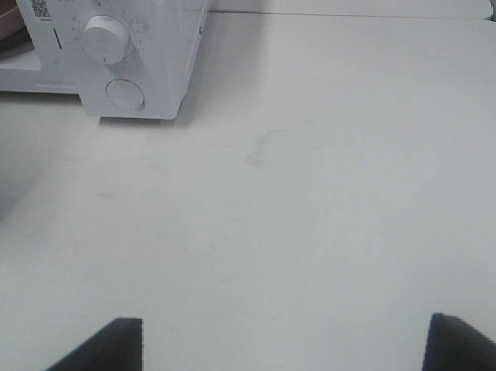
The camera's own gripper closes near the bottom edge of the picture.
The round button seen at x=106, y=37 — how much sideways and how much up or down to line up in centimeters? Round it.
left: 14 centimeters, up: 7 centimeters
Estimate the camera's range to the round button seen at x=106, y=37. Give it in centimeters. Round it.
43 centimeters
